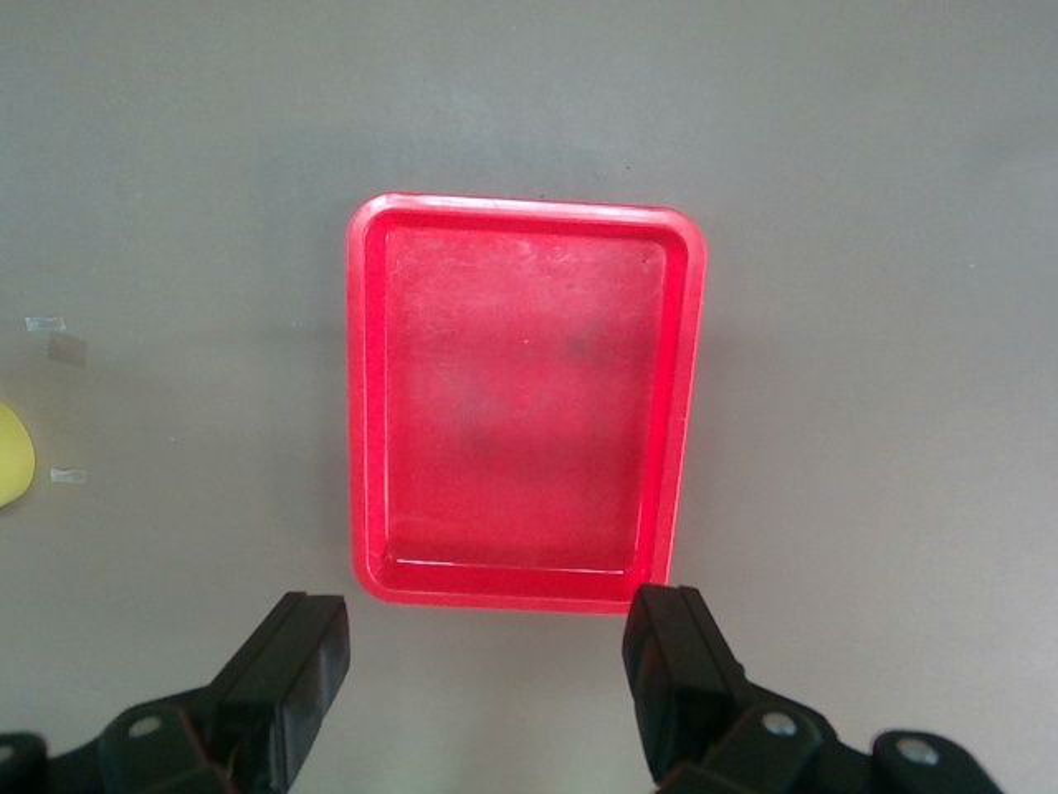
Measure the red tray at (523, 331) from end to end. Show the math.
Actual size ≈ 33.1 cm
Edges: (508, 608), (529, 202)
Size in the image = √((529 - 508)² + (608 - 202)²) = 407 px
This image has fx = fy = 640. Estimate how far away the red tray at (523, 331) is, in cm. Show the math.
Depth = focal length · actual size / size in the image = 640 · 33.1 / 407 = 52.0 cm
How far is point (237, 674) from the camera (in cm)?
15.9
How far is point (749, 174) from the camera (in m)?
0.479
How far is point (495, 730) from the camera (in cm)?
60.8
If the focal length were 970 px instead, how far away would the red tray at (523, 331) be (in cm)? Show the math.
Depth = focal length · actual size / size in the image = 970 · 33.1 / 407 = 78.9 cm
